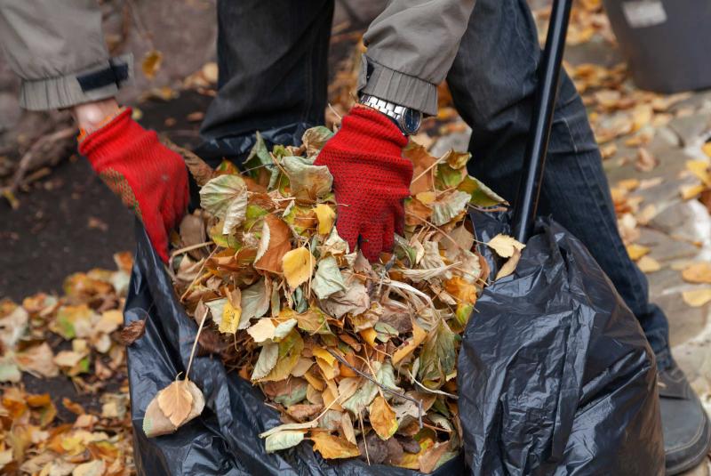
- Distance of the red knitted glove seen at (368,179) relative to the curled dry leaf seen at (163,420)?
Options: 2.81 metres | 1.42 metres | 0.72 metres | 0.36 metres
- 0.36 metres
- Depth estimate for the green tinged leaf seen at (437,356), please.
Options: 1.82 metres | 1.25 metres
- 1.25 metres
- Tell me the distance from the viewpoint to the thin twig seen at (380,385).
Options: 1.82 metres | 1.24 metres
- 1.24 metres
- Measure how far the green tinged leaf seen at (437,356) and the thin twig seen at (380,385) are from each other.
Options: 0.07 metres | 0.14 metres | 0.02 metres | 0.04 metres
- 0.07 metres
- Along the viewing direction, how far away is point (46,94)?
Options: 0.84 metres | 3.64 metres | 2.23 metres | 1.37 metres
- 1.37 metres
